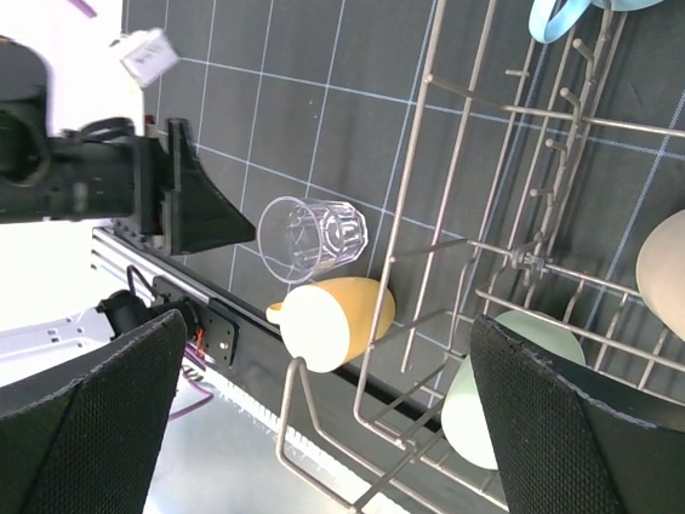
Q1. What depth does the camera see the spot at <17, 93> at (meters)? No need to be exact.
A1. roughly 0.25 meters

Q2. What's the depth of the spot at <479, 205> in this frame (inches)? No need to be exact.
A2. roughly 17 inches

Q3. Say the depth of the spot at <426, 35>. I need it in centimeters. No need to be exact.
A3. roughly 44 centimeters

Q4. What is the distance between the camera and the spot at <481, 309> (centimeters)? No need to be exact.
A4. roughly 44 centimeters

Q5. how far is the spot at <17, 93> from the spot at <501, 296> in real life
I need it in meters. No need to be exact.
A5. roughly 0.38 meters

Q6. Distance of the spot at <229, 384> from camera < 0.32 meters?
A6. nope

